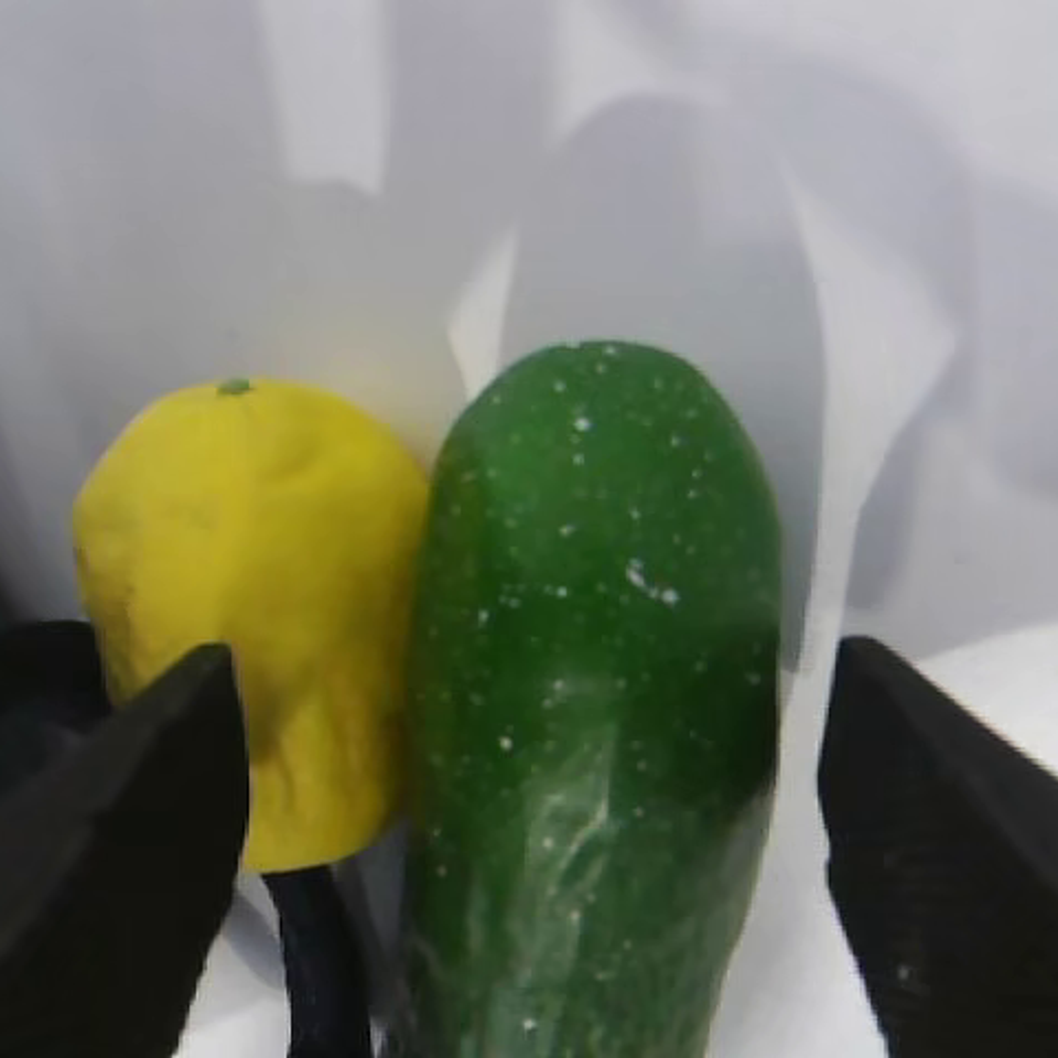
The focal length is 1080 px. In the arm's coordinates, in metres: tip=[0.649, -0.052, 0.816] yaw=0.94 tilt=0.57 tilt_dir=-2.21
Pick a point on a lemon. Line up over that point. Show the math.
Lemon: at (250, 519)
Where the gripper would land: (525, 715)
Offset right in the picture ≈ -0.036 m
Offset up in the picture ≈ 0.017 m
Picture right, in the arm's axes = (cos(yaw), sin(yaw)) = (cos(0.94), sin(0.94)) = (0.590, 0.808)
Picture up, in the arm's axes = (-sin(yaw), cos(yaw)) = (-0.808, 0.590)
Move = offset right · picture right + offset up · picture up = -0.036 · (0.590, 0.808) + 0.017 · (-0.808, 0.590) = (-0.035, -0.019) m
New position = tip + move = (0.649, -0.052) + (-0.035, -0.019) = (0.614, -0.071) m
Length of the move = √((-0.035)² + (-0.019)²) = 0.040 m
Lined up before moving (within 0.02 m)? 0.040 ≥ 0.02, so no
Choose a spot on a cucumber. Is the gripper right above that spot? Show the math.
Cucumber: at (598, 605)
Where the gripper would land: (525, 715)
Offset right in the picture ≈ 0.011 m
Offset up in the picture ≈ 0.019 m
Picture right, in the arm's axes = (cos(yaw), sin(yaw)) = (cos(0.94), sin(0.94)) = (0.590, 0.808)
Picture up, in the arm's axes = (-sin(yaw), cos(yaw)) = (-0.808, 0.590)
Move = offset right · picture right + offset up · picture up = 0.011 · (0.590, 0.808) + 0.019 · (-0.808, 0.590) = (-0.009, 0.020) m
New position = tip + move = (0.649, -0.052) + (-0.009, 0.020) = (0.640, -0.032) m
Length of the move = √((-0.009)² + 0.020²) = 0.022 m
Lined up (within 0.02 m)? 0.022 ≥ 0.02, so no
